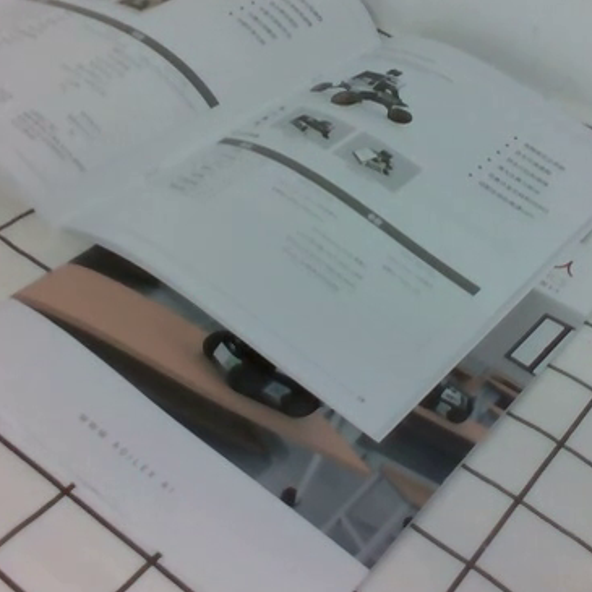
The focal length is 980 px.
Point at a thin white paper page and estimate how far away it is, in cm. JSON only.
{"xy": [255, 558], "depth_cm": 38.5}
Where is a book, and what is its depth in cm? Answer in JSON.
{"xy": [356, 193], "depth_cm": 53.7}
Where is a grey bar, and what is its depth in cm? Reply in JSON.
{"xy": [270, 153], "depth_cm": 55.4}
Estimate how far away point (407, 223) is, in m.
0.528
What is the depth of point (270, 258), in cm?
49.2
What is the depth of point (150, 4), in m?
0.628
